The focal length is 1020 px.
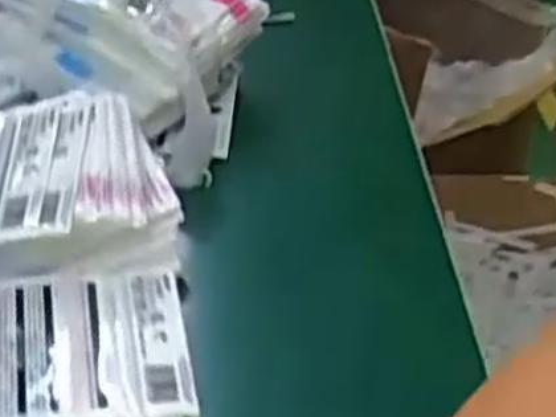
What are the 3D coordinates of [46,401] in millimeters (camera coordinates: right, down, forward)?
(-102, 86, 443)

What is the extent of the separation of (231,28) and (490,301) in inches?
25.68

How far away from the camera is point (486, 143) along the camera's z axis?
4.410 ft

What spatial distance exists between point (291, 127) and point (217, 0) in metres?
0.113

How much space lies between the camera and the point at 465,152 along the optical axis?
4.383ft

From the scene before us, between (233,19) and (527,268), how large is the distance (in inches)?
25.15

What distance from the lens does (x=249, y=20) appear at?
2.147 ft

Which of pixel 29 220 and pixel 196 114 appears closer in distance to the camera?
pixel 29 220

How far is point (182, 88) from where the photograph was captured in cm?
59.8

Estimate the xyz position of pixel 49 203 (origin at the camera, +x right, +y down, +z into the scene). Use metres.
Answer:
(-0.115, -0.003, 0.509)

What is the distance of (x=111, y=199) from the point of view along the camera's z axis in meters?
0.511

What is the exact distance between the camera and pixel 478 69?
54.94 inches

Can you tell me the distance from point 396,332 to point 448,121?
3.005 feet

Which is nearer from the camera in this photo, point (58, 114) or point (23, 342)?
point (23, 342)

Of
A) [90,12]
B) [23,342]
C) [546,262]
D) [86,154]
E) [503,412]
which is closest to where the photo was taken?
[503,412]

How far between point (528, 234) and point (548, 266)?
51mm

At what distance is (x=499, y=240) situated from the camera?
1.147 metres

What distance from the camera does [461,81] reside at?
1.393m

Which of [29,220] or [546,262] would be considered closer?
[29,220]

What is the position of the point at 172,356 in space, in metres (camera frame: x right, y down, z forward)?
(-0.048, 0.068, 0.465)

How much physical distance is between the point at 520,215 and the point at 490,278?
90mm

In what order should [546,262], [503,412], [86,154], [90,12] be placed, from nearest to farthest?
[503,412], [86,154], [90,12], [546,262]

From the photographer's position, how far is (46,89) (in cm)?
60.9
